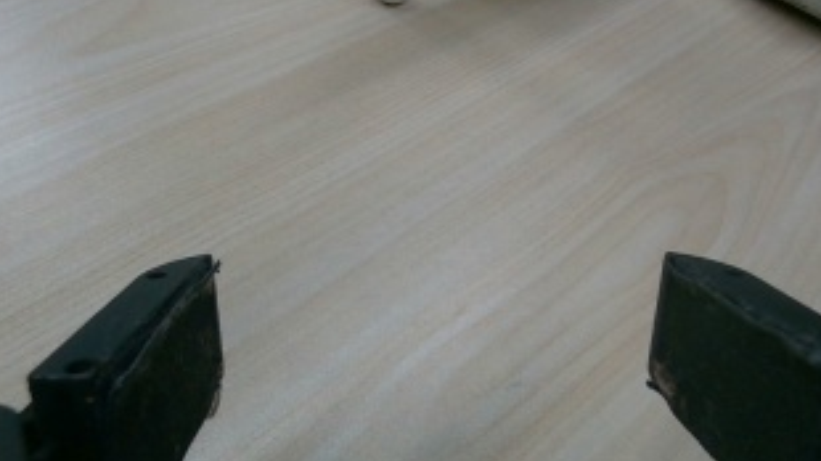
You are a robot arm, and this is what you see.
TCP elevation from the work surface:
3.5 centimeters
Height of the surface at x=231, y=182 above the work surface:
0.0 centimeters
